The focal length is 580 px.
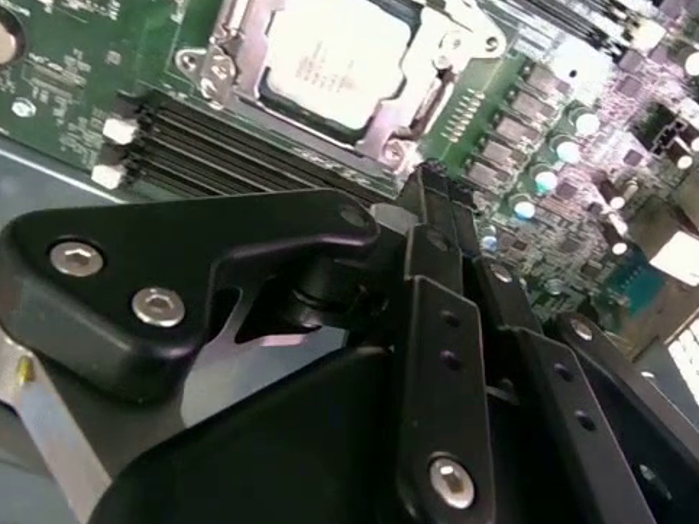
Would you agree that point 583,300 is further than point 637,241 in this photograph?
Yes

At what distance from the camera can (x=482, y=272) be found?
0.389 feet

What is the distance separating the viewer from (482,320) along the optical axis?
10.7 centimetres

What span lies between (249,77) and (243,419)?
0.161m

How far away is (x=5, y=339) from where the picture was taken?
0.075 meters

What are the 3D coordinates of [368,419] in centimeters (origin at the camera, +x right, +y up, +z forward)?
(0.3, -2.0, 7.6)

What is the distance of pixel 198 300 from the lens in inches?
3.02

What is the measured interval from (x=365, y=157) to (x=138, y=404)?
0.538ft

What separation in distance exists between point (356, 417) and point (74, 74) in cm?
19.7

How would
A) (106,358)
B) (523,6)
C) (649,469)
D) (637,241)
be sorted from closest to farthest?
(106,358) → (649,469) → (523,6) → (637,241)

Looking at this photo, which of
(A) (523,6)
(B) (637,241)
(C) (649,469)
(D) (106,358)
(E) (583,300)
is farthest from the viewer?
(E) (583,300)

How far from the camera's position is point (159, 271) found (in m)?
0.078

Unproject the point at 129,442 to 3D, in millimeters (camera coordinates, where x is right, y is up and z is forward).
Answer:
(-25, -21, 68)

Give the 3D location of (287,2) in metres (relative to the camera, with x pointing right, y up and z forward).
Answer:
(-0.021, 0.086, 0.189)

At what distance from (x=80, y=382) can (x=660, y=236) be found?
206mm

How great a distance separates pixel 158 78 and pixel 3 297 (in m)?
0.163

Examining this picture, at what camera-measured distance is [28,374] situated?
7.5cm

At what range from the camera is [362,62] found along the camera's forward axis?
197mm

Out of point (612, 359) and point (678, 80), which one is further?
point (678, 80)

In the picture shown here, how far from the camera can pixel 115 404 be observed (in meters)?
0.072

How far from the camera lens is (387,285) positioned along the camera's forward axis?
0.111 m

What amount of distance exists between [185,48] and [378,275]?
0.462 ft

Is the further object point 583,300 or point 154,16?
point 583,300
